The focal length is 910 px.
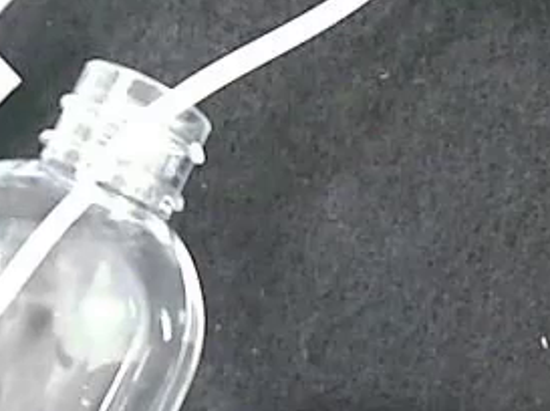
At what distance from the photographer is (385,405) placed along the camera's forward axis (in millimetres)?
131

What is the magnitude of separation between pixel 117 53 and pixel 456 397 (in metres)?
0.073

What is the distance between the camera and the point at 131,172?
119mm

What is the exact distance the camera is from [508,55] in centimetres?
13.8

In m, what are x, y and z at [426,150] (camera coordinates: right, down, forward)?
(0.022, -0.008, 0.136)

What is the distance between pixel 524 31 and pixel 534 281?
0.037 m

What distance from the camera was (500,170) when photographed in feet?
0.443

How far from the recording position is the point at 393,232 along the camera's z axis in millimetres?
135

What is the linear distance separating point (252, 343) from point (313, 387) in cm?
1.1

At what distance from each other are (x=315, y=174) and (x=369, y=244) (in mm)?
13

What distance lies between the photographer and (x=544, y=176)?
0.134 m

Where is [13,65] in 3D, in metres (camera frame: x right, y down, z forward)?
(-0.040, -0.021, 0.144)

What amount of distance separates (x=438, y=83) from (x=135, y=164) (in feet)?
0.157

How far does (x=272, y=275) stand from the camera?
13.5cm

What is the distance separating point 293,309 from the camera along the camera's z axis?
13.4 centimetres

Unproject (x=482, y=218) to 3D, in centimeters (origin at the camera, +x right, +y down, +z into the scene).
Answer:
(3.1, 0.2, 13.4)

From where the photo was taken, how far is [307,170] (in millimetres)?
138

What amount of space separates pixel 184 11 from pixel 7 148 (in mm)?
34
